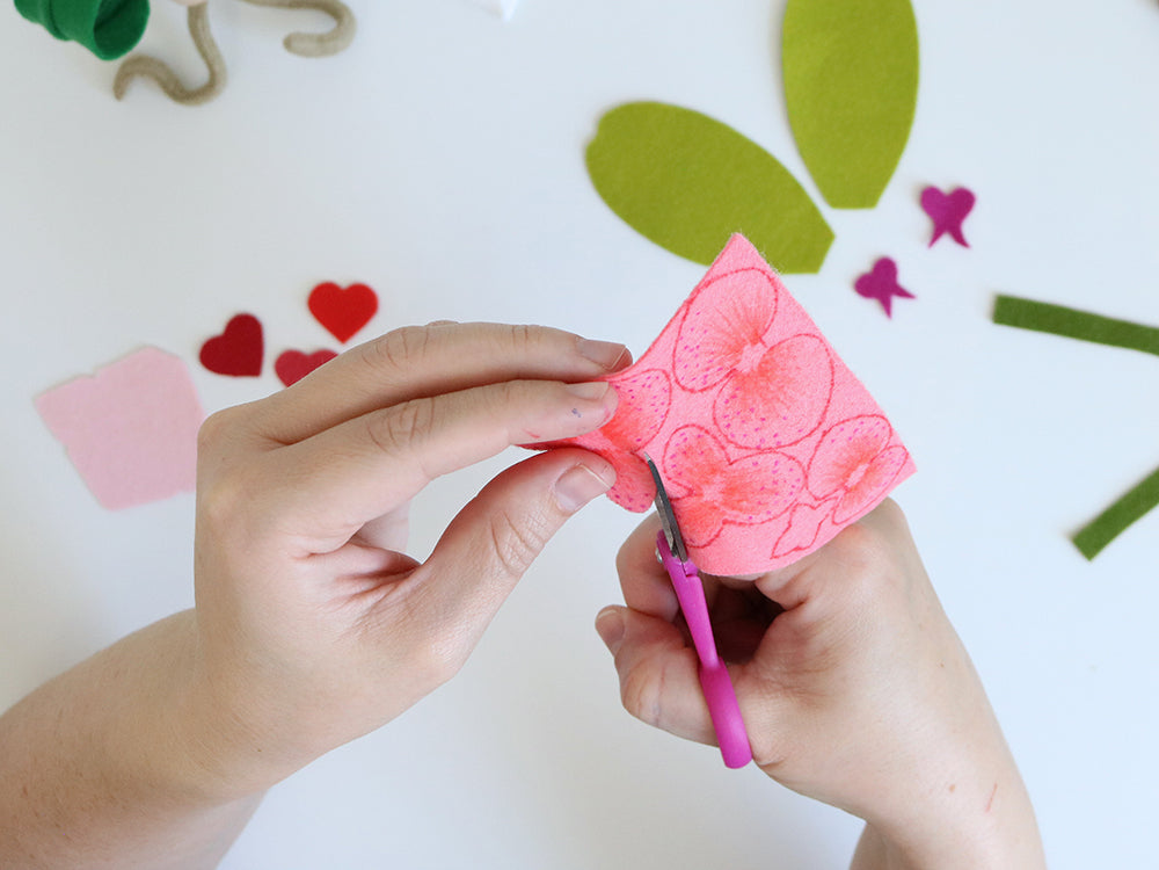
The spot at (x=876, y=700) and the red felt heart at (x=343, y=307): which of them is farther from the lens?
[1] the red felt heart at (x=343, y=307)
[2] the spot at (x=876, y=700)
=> [1]
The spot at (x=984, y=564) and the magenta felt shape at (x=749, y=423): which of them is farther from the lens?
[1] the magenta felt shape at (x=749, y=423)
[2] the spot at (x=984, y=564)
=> [2]
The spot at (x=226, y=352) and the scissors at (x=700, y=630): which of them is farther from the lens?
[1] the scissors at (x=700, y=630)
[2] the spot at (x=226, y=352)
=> [2]
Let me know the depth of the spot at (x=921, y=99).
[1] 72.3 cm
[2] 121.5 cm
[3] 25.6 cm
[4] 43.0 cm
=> [4]
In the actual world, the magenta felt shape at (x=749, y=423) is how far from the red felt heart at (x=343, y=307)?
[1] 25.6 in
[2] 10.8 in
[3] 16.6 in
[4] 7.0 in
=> [4]
